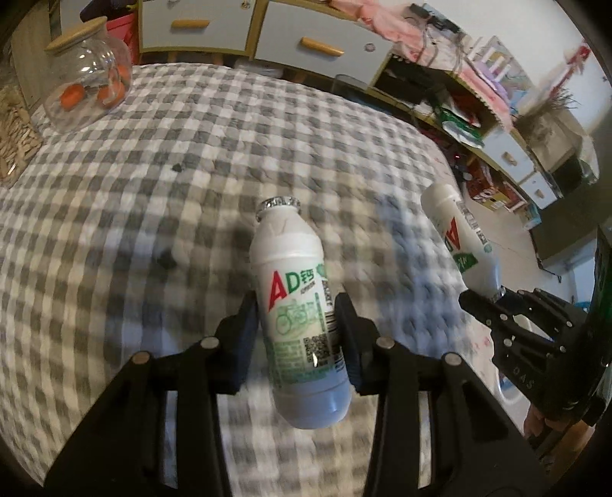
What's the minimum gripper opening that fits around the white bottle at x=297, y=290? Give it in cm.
Probably around 3.4 cm.
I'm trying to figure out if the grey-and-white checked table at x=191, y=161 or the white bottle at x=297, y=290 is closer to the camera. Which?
It looks like the white bottle is nearer.
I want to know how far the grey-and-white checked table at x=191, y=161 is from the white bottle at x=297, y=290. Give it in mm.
Somewhere around 164 mm.
